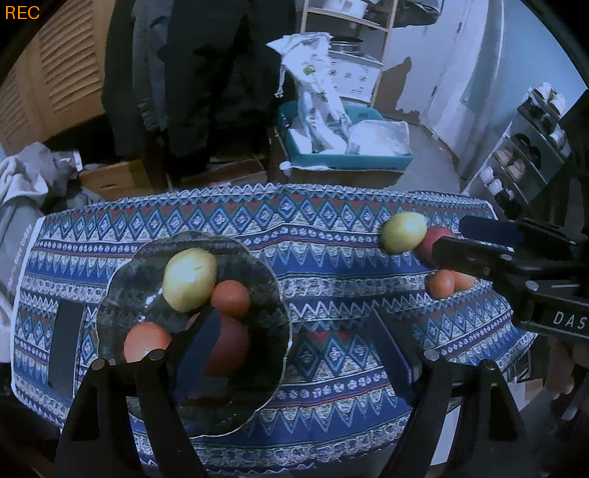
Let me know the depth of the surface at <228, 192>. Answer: Roughly 34.9 cm.
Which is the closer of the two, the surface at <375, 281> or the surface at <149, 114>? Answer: The surface at <375, 281>.
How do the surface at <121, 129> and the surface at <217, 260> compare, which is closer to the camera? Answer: The surface at <217, 260>.
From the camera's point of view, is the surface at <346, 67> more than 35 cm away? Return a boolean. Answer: True
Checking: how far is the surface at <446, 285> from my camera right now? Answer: Roughly 29.3 cm.
